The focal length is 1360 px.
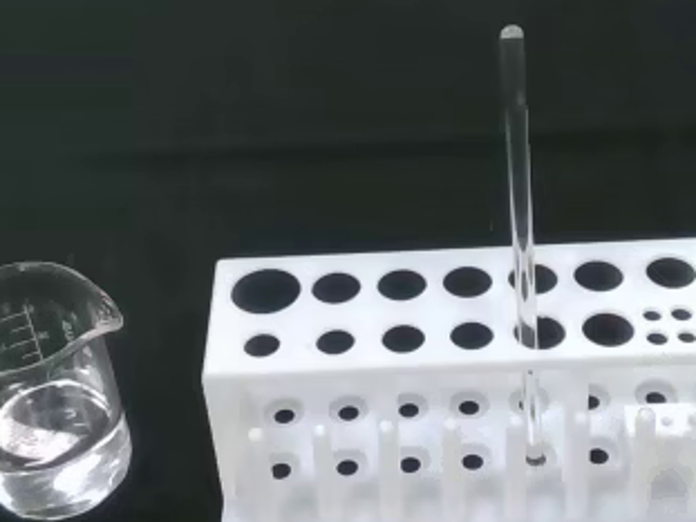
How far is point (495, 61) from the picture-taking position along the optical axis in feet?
2.831

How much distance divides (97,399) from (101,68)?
338 millimetres

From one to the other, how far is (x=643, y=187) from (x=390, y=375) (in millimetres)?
266

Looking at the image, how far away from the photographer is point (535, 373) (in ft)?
1.840

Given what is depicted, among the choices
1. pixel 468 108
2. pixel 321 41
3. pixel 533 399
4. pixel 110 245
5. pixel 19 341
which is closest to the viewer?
pixel 533 399

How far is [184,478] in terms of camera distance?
0.637 meters

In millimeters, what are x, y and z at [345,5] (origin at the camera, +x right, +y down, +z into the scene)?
(-2, -174, 922)

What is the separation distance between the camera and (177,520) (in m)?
0.621

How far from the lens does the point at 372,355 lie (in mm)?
562

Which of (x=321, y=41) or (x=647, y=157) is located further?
(x=321, y=41)

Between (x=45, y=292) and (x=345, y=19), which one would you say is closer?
(x=45, y=292)

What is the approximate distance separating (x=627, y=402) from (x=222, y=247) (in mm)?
269

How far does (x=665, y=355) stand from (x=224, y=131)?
1.188 ft

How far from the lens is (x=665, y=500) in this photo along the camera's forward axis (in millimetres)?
598

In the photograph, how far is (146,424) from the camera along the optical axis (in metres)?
0.663

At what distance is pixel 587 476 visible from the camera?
0.582 m

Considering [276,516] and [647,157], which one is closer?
[276,516]

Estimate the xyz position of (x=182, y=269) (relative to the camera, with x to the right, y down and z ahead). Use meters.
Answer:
(-0.089, 0.005, 0.741)

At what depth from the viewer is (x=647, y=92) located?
0.827 m

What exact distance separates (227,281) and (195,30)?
0.353 metres

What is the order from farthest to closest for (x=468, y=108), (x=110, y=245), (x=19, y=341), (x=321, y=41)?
(x=321, y=41), (x=468, y=108), (x=110, y=245), (x=19, y=341)

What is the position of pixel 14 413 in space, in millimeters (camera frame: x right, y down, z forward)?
(-138, 63, 582)

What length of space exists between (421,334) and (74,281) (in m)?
0.152
